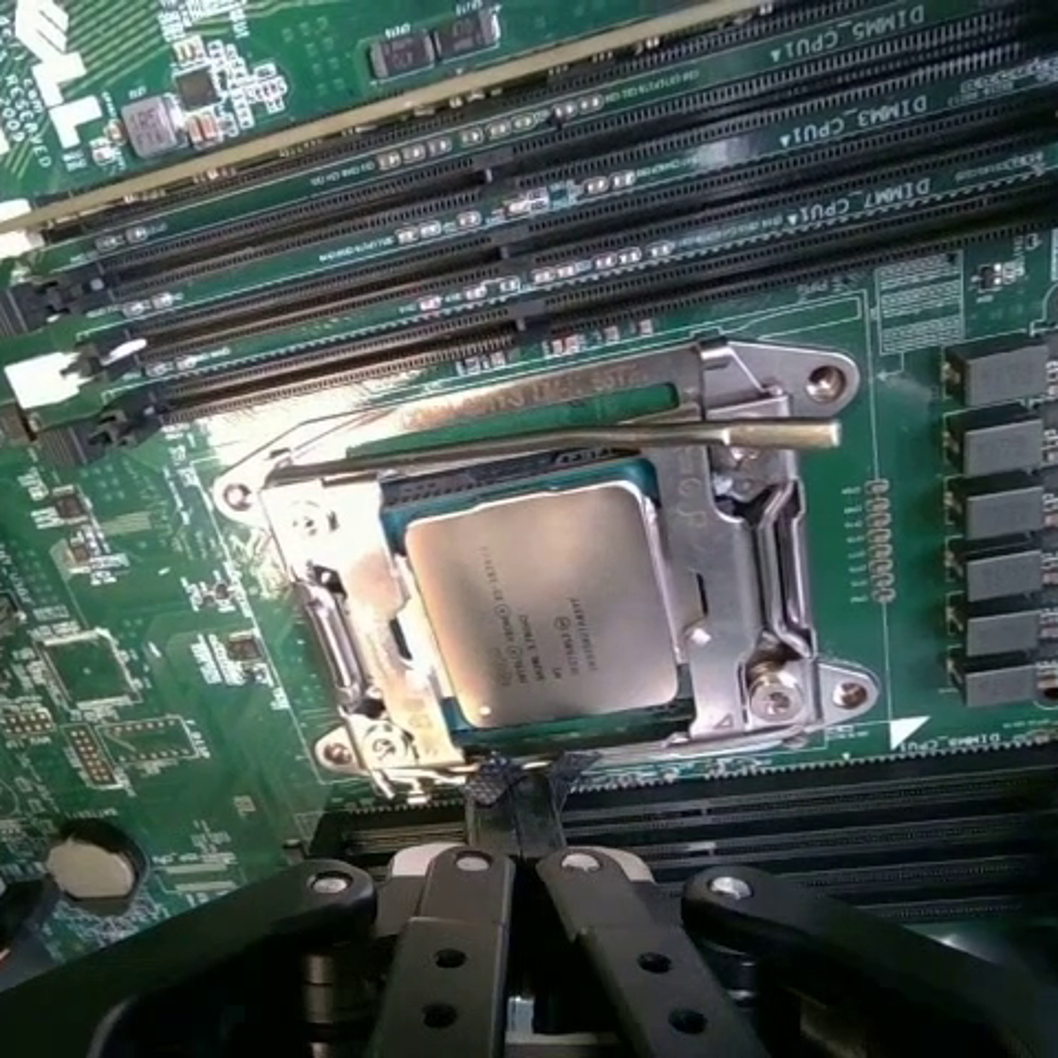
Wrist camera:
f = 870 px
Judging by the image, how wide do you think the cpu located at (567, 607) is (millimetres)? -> 40
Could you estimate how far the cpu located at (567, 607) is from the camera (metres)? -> 0.139
